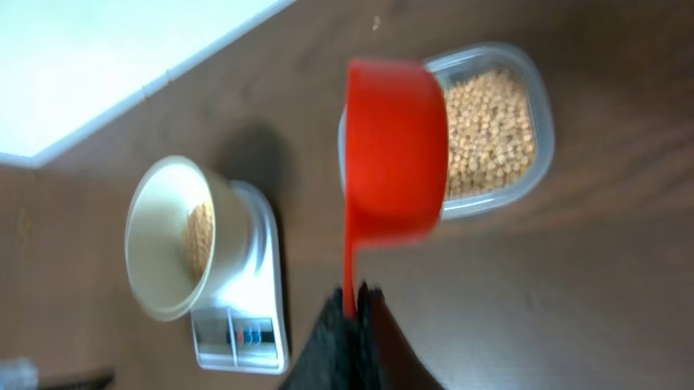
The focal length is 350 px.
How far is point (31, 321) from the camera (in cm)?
81.4
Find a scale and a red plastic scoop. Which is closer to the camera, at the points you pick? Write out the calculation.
Scale: pixel (240, 335), depth ≈ 41.5 cm
Red plastic scoop: pixel (396, 128), depth ≈ 8.9 cm
Comparison: 8.9 < 41.5
Answer: red plastic scoop
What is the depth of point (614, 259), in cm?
24.9
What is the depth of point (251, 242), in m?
0.40
